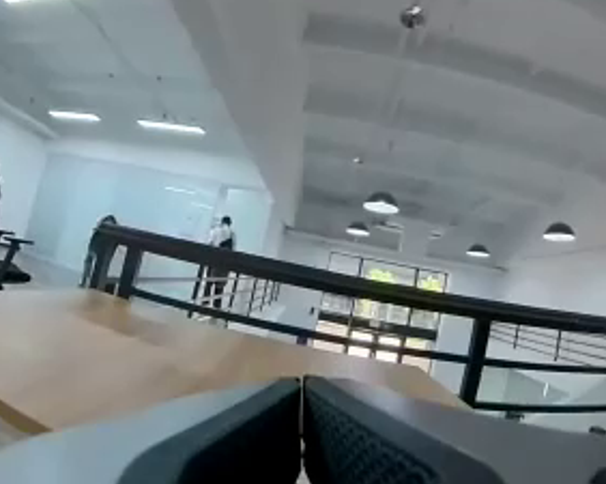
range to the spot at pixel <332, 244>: 23.5 feet
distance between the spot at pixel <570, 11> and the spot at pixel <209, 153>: 19.9 feet
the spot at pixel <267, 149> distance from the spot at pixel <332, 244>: 12.1 feet
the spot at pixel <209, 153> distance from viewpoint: 20.3 feet
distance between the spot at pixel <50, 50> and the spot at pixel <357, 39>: 16.2 feet
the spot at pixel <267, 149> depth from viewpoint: 12.6 feet
